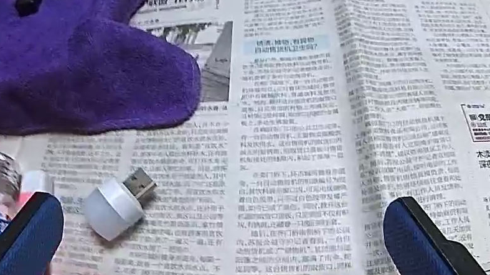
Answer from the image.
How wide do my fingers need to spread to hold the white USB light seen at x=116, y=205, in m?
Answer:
Around 0.024 m
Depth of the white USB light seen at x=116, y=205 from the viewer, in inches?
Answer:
Around 6.0 in
